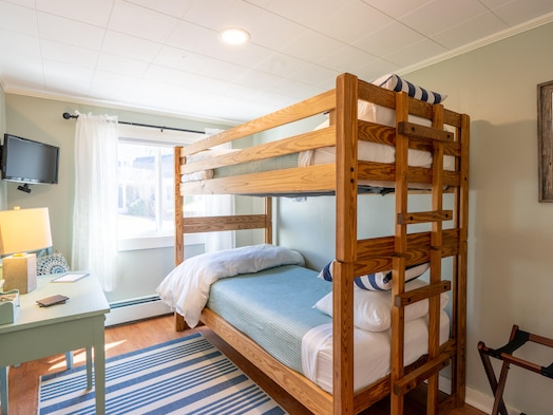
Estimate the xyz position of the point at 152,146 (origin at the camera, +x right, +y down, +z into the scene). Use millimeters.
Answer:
(-1436, -709, 3535)

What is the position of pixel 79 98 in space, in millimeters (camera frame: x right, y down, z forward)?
(-1932, -1067, 2969)

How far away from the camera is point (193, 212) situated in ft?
12.6

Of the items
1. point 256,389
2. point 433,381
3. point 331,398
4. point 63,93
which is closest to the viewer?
point 331,398

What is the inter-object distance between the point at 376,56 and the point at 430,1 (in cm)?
60

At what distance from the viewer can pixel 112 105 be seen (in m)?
3.14

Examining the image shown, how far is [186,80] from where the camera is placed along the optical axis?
8.42 ft

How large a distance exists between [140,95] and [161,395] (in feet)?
8.32

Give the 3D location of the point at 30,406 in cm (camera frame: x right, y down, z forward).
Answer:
(-158, 127, 195)

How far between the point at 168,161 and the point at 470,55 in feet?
9.94

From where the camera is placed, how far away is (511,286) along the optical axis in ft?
6.25

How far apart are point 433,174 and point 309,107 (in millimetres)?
785

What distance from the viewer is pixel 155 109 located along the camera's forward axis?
336 cm

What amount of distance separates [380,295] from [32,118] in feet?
10.7

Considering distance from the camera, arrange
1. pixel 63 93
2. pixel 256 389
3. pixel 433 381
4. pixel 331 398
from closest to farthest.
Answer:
pixel 331 398 < pixel 433 381 < pixel 256 389 < pixel 63 93

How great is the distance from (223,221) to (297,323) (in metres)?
1.68

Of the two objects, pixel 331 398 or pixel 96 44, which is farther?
pixel 96 44

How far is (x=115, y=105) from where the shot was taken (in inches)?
124

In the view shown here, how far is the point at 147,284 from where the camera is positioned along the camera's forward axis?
3.44 m

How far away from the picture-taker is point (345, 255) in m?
1.32

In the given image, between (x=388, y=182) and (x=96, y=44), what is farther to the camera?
(x=96, y=44)

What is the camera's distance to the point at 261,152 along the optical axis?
1751mm
